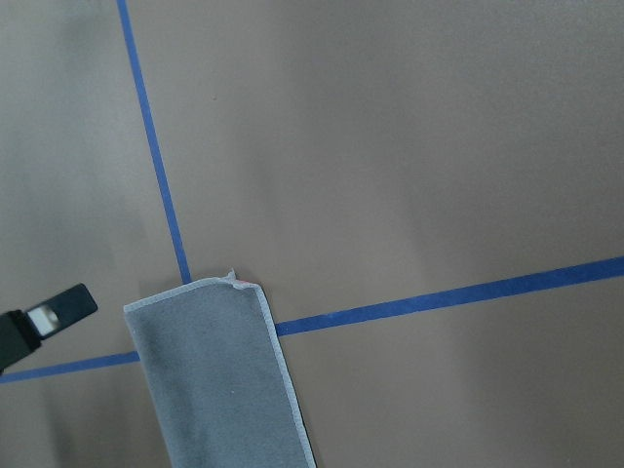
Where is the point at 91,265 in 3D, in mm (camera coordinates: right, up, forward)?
(-215, -32, 438)

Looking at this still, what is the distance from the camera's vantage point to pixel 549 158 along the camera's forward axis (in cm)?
25.2

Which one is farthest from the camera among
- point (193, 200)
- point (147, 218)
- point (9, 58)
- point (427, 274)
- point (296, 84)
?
point (9, 58)

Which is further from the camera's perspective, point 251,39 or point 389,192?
point 251,39

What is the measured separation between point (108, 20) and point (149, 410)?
14.09 inches

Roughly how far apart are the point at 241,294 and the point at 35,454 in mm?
350

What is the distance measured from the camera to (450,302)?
28.1 centimetres

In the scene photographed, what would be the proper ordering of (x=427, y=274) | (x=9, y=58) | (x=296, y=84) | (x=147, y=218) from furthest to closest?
(x=9, y=58) > (x=147, y=218) > (x=296, y=84) > (x=427, y=274)

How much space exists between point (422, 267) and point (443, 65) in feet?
0.413

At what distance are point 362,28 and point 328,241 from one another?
0.145 metres

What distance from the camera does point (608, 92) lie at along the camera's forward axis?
0.779ft

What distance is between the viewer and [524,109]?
0.257 metres

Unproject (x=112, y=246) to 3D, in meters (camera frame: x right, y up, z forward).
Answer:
(-0.187, -0.013, 0.422)

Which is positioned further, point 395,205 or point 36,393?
point 36,393

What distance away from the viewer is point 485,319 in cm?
27.2

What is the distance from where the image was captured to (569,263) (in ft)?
0.821

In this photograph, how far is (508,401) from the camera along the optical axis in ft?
0.881

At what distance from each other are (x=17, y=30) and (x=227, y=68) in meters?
0.288

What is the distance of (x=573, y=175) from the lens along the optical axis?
24.7 cm

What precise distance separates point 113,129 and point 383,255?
0.916 ft

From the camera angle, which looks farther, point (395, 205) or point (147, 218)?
point (147, 218)

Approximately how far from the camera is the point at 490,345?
0.891ft

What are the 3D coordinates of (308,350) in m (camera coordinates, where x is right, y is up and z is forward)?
(-0.003, -0.087, 0.330)
